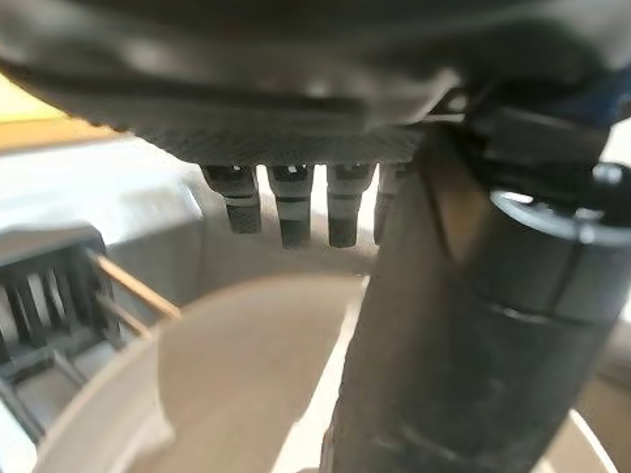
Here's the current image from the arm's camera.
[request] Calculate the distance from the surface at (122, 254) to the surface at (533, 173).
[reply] The distance is about 30 centimetres.
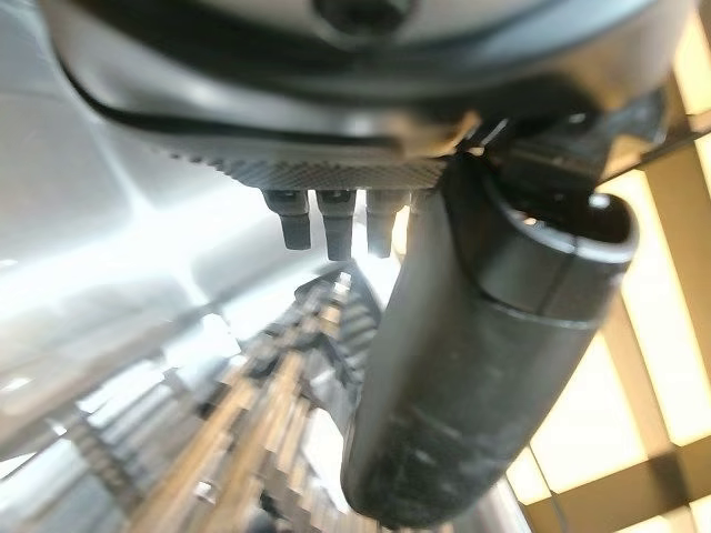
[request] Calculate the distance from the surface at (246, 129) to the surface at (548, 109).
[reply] The distance is about 5 centimetres.
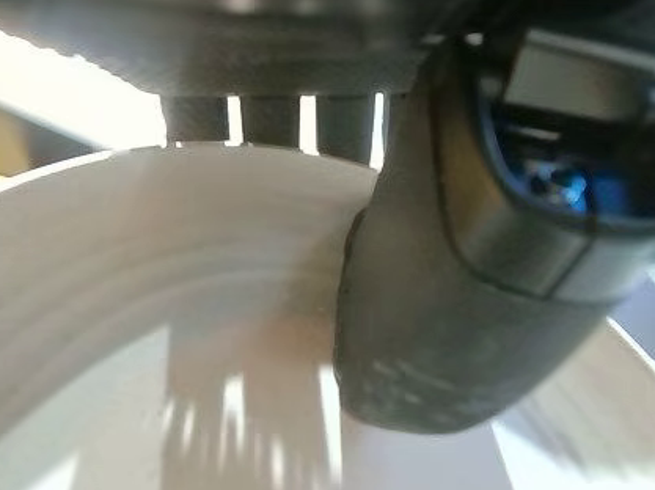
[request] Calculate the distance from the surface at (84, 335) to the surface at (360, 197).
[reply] The distance is about 6 centimetres.
